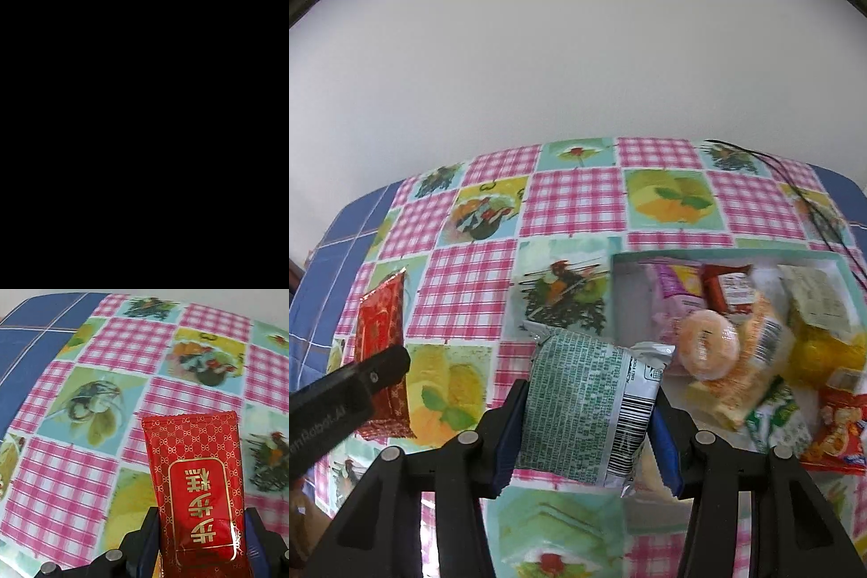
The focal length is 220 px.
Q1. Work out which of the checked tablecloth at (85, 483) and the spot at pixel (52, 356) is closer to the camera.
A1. It looks like the checked tablecloth at (85, 483) is nearer.

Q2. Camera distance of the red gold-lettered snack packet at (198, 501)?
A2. 0.116 metres, roughly.

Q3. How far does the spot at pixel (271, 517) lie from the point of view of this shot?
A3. I'd estimate 0.199 metres.

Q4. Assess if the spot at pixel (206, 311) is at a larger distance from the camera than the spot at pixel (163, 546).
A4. yes

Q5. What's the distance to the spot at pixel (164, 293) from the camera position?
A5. About 0.394 metres.

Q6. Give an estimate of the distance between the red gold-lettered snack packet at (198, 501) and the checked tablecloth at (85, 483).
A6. Roughly 0.148 metres in a straight line.

